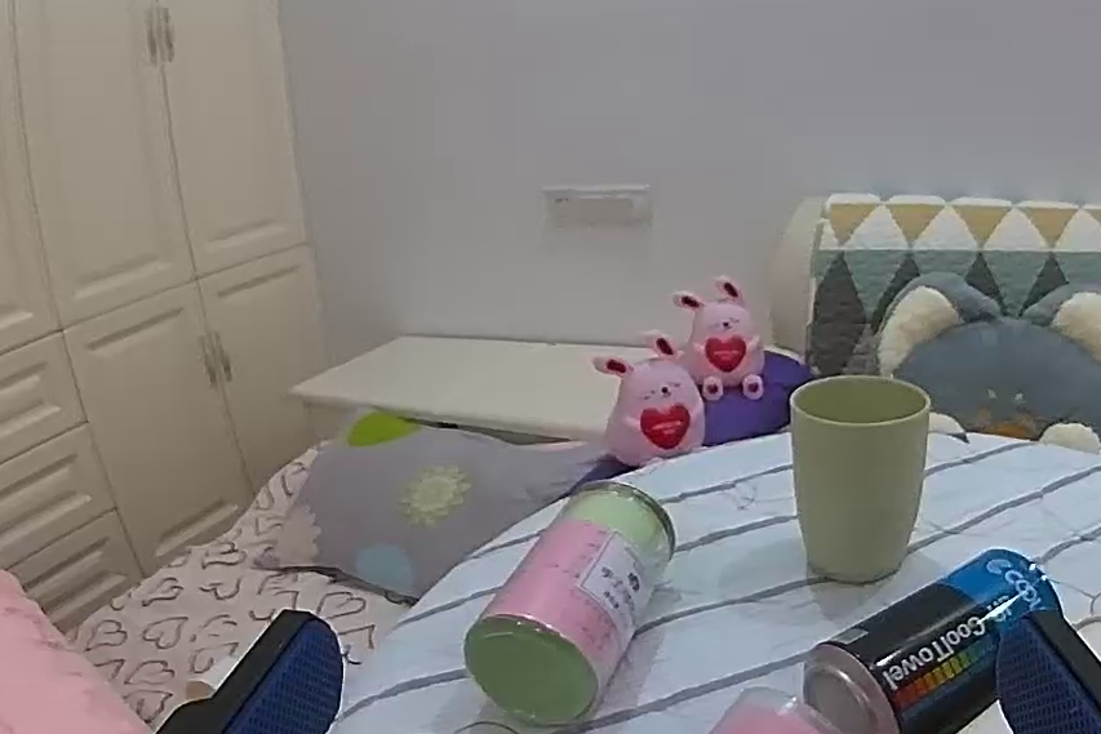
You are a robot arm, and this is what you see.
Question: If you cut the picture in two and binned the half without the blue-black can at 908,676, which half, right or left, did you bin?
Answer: Left

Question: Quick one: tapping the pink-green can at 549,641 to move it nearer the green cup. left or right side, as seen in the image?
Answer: Left

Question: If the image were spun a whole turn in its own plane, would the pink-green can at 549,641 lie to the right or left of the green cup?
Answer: Left

